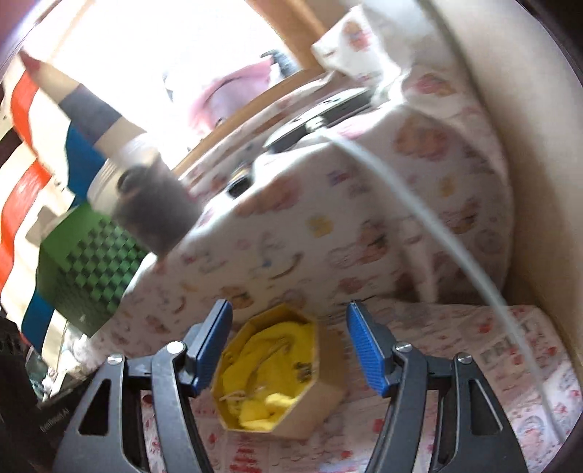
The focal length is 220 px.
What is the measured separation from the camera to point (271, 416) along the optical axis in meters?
0.134

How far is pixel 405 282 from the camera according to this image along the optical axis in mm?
191

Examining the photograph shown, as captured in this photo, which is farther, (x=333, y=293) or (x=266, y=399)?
(x=333, y=293)

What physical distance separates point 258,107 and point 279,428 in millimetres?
320

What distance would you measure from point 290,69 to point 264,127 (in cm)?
11.4

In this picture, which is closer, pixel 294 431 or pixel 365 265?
pixel 294 431

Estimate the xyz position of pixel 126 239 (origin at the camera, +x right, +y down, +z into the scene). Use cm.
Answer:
(-23.9, -0.9, 26.2)

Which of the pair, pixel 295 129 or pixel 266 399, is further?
pixel 295 129

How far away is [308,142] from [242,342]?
0.196m

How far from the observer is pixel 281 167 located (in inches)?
5.44

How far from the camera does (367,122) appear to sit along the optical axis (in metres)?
0.118

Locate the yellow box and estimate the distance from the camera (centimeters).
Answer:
[270,375], 17.3 centimeters

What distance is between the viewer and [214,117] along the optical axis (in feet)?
0.927

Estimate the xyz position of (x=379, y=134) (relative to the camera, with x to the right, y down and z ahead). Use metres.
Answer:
(0.053, -0.066, 0.113)

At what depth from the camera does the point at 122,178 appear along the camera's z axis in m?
0.146

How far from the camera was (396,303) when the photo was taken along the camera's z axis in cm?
18.2

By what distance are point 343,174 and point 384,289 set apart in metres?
0.121

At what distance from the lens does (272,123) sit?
0.212 meters
